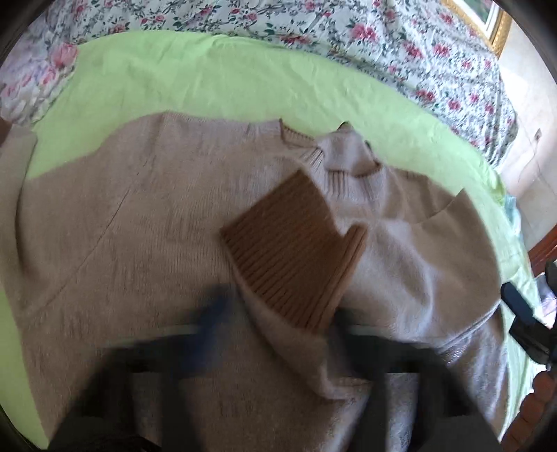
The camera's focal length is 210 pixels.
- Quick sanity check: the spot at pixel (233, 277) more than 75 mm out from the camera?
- yes
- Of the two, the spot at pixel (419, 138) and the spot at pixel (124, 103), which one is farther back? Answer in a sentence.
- Seen from the camera, of the spot at pixel (419, 138) and the spot at pixel (124, 103) the further one is the spot at pixel (419, 138).
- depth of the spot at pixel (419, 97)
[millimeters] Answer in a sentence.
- From where the picture was taken, the spot at pixel (419, 97) is about 301 mm away.
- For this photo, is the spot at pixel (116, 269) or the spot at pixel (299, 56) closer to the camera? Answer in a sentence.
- Of the spot at pixel (116, 269) and the spot at pixel (299, 56), the camera is closer to the spot at pixel (116, 269).
